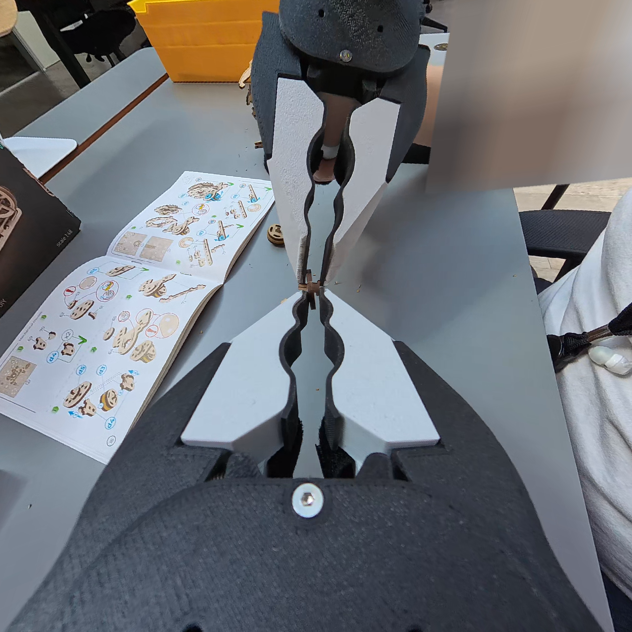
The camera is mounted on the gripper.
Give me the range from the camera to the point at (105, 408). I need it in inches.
7.4 inches

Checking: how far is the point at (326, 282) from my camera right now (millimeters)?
150 millimeters

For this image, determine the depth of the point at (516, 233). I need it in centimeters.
24.4 centimeters

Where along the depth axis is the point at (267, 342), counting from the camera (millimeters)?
96 millimeters

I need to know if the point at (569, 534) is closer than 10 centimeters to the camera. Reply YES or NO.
NO

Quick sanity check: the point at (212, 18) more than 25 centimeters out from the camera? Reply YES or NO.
YES

